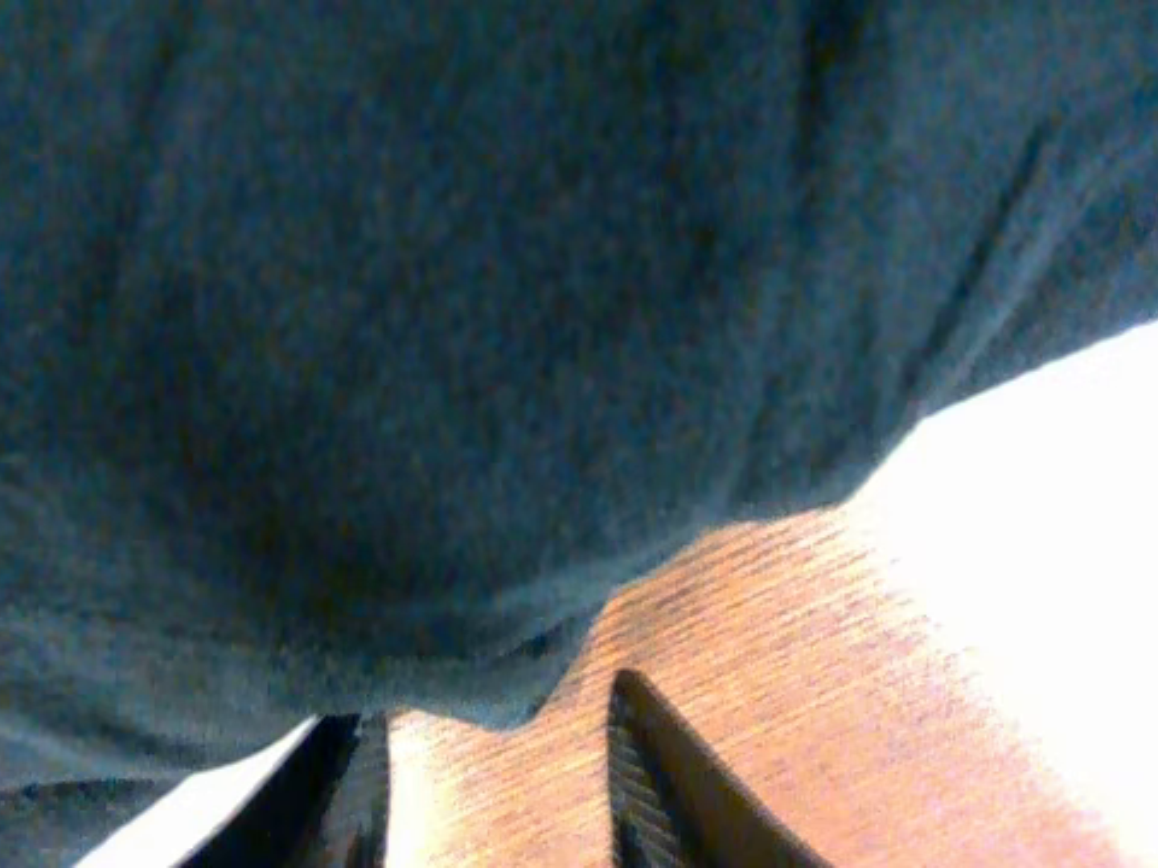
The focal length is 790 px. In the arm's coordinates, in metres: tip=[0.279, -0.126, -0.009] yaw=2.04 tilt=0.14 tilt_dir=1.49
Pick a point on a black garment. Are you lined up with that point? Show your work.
Black garment: pixel (295, 321)
Going straight down, the gripper lands at: (496, 712)
Error right in the image ≈ -0.015 m
Error up in the image ≈ 0.056 m
Image right, in the arm's axes = (cos(yaw), sin(yaw)) = (cos(2.04), sin(2.04)) = (-0.452, 0.892)
Image up, in the arm's axes = (-sin(yaw), cos(yaw)) = (-0.892, -0.452)
Move = error right × image right + error up × image up = -0.015 × (-0.452, 0.892) + 0.056 × (-0.892, -0.452) = (-0.043, -0.039) m
Target = tip + move = (0.279, -0.126) + (-0.043, -0.039) = (0.236, -0.165) m
Distance to move = √((-0.043)² + (-0.039)²) = 0.058 m
Lined up (within 0.02 m)? 0.058 ≥ 0.02, so no
